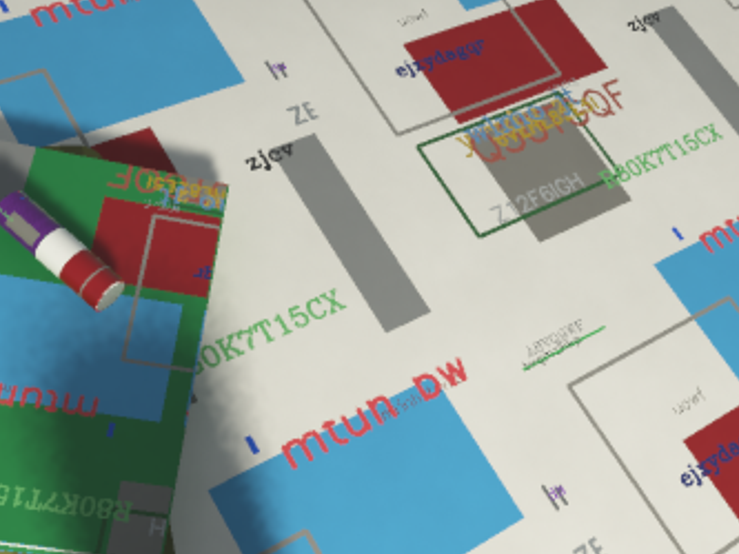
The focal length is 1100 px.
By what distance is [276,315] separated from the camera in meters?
0.54

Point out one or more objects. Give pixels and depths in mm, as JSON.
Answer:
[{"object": "battery", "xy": [58, 251], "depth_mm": 498}, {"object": "book", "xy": [34, 366], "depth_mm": 489}]

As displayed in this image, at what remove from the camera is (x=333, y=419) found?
52.4cm

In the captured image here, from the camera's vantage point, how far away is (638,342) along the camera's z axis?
58.2cm

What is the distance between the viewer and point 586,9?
2.283 feet
